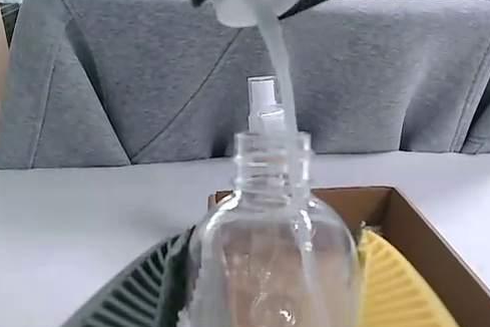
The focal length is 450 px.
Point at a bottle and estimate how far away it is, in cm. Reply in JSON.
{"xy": [257, 321], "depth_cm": 10.0}
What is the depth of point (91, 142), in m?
0.48
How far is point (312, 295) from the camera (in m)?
0.10
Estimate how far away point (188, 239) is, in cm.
11.5
